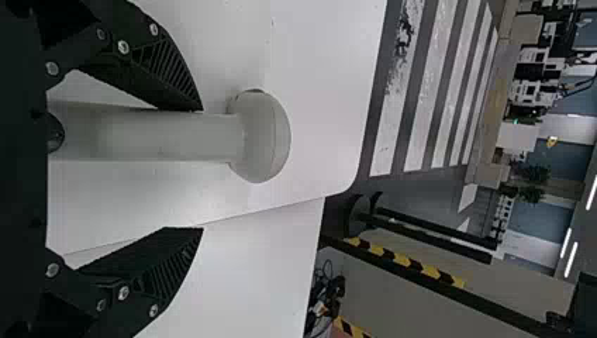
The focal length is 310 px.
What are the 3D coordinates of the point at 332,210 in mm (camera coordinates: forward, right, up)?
(2000, 193, -280)

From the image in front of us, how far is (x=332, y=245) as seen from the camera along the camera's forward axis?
144.4 cm

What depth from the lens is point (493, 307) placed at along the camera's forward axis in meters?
1.056

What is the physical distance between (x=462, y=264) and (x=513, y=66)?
19.425 feet

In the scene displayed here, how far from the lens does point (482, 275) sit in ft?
6.665

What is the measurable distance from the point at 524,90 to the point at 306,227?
8797 mm

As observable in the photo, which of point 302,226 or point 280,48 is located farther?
point 302,226

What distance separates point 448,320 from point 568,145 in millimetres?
12731

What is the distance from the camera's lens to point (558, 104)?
11.115m

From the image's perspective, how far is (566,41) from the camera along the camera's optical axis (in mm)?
7309

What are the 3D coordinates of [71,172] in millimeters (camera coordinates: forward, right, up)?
(182, -140, -3)

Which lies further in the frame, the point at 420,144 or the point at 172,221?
the point at 420,144

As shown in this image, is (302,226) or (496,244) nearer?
(302,226)

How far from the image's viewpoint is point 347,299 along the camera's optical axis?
225.8 centimetres

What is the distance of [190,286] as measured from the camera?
1.032ft

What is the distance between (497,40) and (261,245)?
6322 millimetres

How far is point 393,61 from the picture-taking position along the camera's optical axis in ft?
7.275
